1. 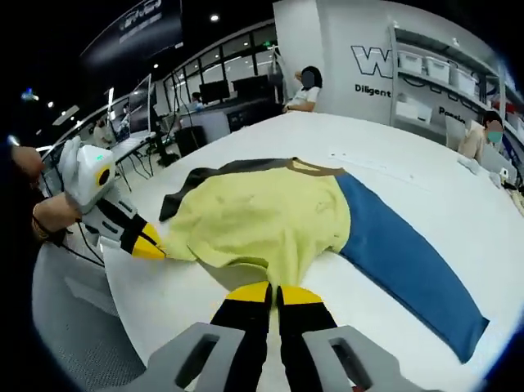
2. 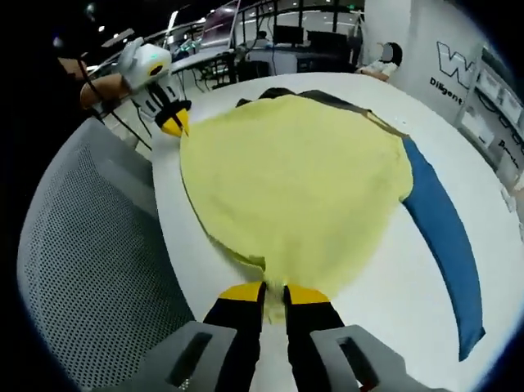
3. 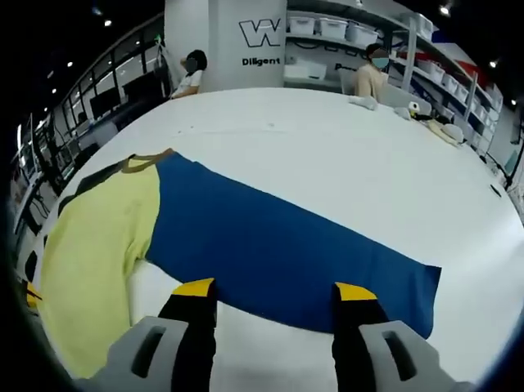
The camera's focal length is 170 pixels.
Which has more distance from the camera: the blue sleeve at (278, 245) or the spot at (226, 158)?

The spot at (226, 158).

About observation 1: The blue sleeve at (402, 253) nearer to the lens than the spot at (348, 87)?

Yes.

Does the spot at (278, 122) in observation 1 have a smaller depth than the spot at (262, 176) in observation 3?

No.

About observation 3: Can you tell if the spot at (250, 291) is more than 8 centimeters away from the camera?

Yes.

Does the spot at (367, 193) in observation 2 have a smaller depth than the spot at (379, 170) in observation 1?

Yes.

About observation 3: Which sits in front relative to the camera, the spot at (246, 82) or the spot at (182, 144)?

The spot at (182, 144).

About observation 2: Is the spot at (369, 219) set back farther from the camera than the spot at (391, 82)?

No.

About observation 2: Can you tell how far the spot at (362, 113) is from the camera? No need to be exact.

About 32 centimeters.

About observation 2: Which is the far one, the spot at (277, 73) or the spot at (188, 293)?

The spot at (277, 73).

